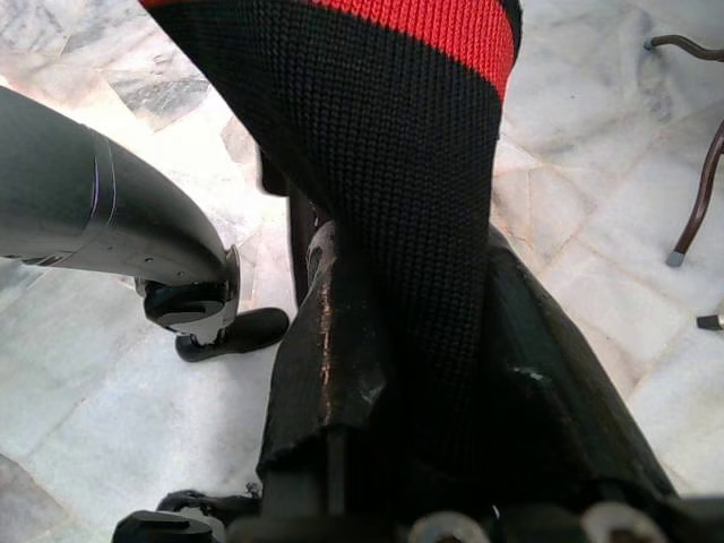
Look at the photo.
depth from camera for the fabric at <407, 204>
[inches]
It's roughly 2.3 inches from the lens.
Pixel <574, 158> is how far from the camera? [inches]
It's 34.9 inches away.
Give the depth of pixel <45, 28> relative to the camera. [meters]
1.050 meters from the camera.
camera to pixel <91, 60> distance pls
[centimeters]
Somewhere near 100.5 centimeters.
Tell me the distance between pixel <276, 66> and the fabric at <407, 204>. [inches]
The distance is about 1.0 inches.
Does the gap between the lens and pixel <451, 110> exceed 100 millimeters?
nope
